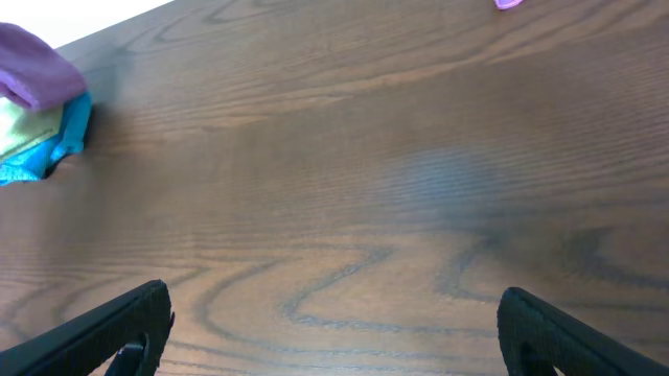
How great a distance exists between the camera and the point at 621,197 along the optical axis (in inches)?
9.91

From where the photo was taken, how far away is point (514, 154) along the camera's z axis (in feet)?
0.96

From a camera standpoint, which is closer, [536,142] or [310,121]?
[536,142]

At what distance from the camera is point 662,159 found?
25.3cm

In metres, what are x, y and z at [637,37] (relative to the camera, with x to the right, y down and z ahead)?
(0.273, -0.133, 0.300)

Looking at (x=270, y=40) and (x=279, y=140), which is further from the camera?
(x=270, y=40)

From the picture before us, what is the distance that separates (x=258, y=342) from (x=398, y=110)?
26.2 cm

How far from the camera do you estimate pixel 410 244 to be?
29.1 cm

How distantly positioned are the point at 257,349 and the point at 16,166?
49.3cm

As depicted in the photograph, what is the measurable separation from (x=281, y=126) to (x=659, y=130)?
0.34m

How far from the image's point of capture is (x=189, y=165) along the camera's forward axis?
42.8 cm

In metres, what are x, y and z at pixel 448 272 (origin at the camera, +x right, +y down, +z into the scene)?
(0.094, 0.069, 0.271)

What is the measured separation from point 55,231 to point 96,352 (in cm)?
51.9

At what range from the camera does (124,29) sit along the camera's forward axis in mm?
659

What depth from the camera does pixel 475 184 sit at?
0.29 meters

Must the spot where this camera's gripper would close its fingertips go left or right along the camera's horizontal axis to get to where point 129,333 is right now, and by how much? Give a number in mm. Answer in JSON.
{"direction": "left", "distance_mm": 47}

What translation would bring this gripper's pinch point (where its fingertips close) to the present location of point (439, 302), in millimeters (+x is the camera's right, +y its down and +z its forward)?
(85, 56, 169)

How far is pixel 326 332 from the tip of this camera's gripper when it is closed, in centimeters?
20.8

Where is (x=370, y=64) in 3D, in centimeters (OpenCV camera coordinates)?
(4.6, -14.3, 39.6)

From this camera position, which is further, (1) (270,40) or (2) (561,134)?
(1) (270,40)

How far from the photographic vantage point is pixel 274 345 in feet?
0.96

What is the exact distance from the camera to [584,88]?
11.66 inches

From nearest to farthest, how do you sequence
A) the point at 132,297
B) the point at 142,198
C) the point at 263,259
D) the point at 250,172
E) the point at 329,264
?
the point at 132,297
the point at 329,264
the point at 263,259
the point at 250,172
the point at 142,198

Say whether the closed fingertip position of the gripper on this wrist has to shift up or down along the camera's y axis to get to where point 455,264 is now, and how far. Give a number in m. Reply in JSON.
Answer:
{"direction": "down", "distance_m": 0.028}

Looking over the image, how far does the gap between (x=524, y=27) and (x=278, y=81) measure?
28.4 centimetres

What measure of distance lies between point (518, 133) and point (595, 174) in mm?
66

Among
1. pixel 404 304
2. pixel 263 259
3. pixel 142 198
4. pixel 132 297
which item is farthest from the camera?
pixel 142 198
